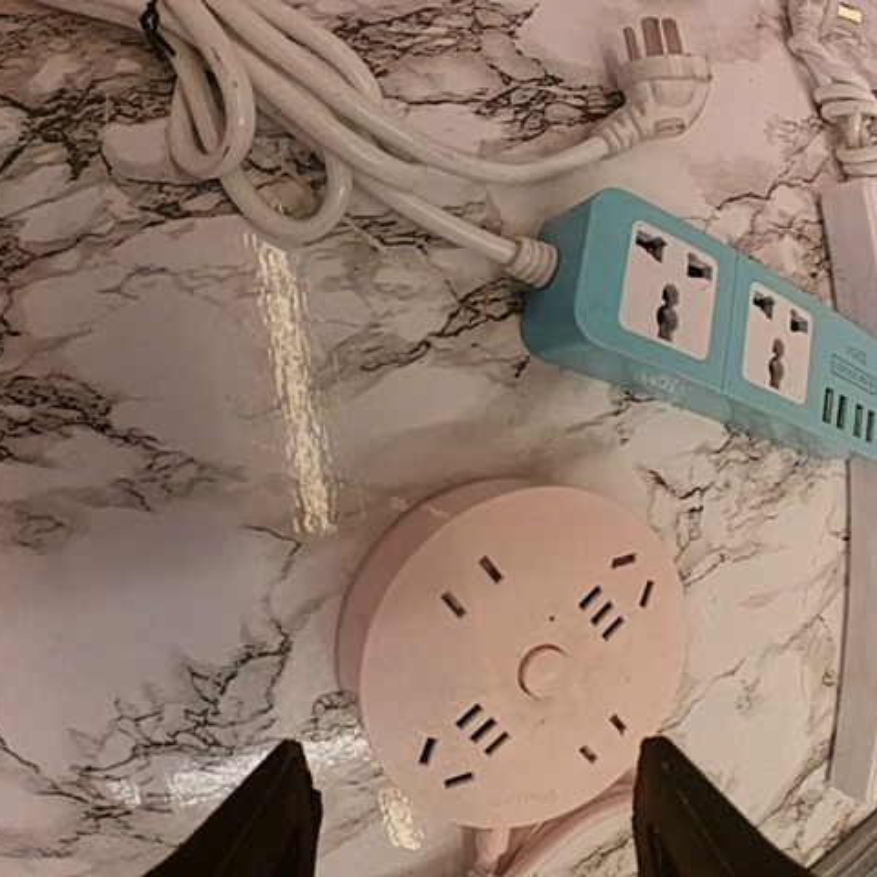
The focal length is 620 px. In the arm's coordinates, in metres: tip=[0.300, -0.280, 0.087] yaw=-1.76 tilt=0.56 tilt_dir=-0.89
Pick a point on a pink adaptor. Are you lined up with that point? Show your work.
Pink adaptor: at (512, 658)
Going straight down, the gripper lands at: (393, 670)
Gap right in the image ≈ 0.032 m
Gap up in the image ≈ -0.001 m
Image right, in the arm's axes = (cos(yaw), sin(yaw)) = (cos(-1.76), sin(-1.76)) = (-0.188, -0.982)
Image up, in the arm's axes = (-sin(yaw), cos(yaw)) = (0.982, -0.188)
Move = gap right × image right + gap up × image up = 0.032 × (-0.188, -0.982) + (-0.001) × (0.982, -0.188) = (-0.007, -0.031) m
Target = tip + move = (0.300, -0.280) + (-0.007, -0.031) = (0.293, -0.311) m
Length of the move = √((-0.007)² + (-0.031)²) = 0.032 m
Lined up (within 0.02 m)? 0.032 ≥ 0.02, so no
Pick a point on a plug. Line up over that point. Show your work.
Plug: at (665, 83)
Going straight down, the gripper lands at: (393, 670)
Gap right in the image ≈ 0.096 m
Gap up in the image ≈ 0.176 m
Image right, in the arm's axes = (cos(yaw), sin(yaw)) = (cos(-1.76), sin(-1.76)) = (-0.188, -0.982)
Image up, in the arm's axes = (-sin(yaw), cos(yaw)) = (0.982, -0.188)
Move = gap right × image right + gap up × image up = 0.096 × (-0.188, -0.982) + 0.176 × (0.982, -0.188) = (0.155, -0.127) m
Target = tip + move = (0.300, -0.280) + (0.155, -0.127) = (0.455, -0.407) m
Length of the move = √(0.155² + (-0.127)²) = 0.200 m
Lined up before moving (within 0.02 m)? 0.200 ≥ 0.02, so no
